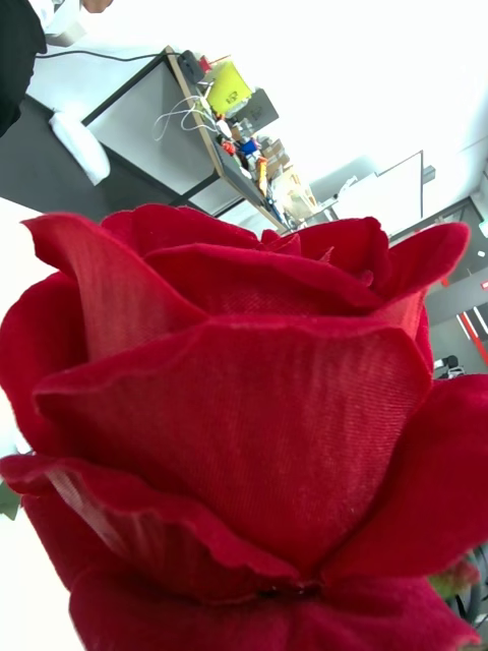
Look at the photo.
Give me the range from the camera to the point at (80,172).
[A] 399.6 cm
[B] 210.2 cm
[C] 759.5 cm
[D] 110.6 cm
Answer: B
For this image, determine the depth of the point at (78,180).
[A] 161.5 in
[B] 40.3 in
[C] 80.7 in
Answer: C
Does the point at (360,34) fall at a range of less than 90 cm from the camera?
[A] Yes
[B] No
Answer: B
